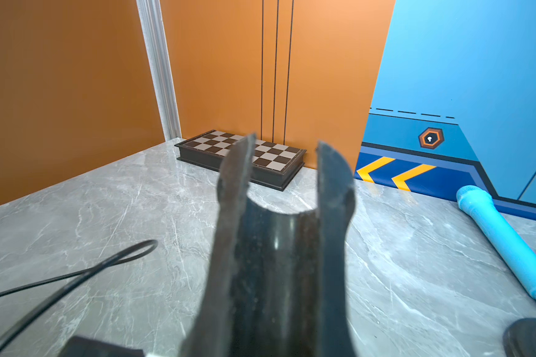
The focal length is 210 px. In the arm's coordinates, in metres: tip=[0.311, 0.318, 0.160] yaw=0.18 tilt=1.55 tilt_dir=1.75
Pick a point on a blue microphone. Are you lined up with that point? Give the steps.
Blue microphone: at (511, 253)
Going straight down, the gripper lands: below the picture
Gap right in the picture: about 0.344 m
Gap up in the picture: about 0.159 m
Picture right, in the arm's axes = (cos(yaw), sin(yaw)) = (cos(0.18), sin(0.18)) = (0.984, 0.179)
Picture up, in the arm's axes = (-sin(yaw), cos(yaw)) = (-0.179, 0.984)
Move = gap right * picture right + gap up * picture up = 0.344 * (0.984, 0.179) + 0.159 * (-0.179, 0.984) = (0.310, 0.218) m
Goal = tip + move = (0.311, 0.318) + (0.310, 0.218) = (0.621, 0.536) m
Distance to move = sqrt(0.310^2 + 0.218^2) = 0.379 m
Lined up (within 0.02 m)? 0.379 >= 0.02, so no
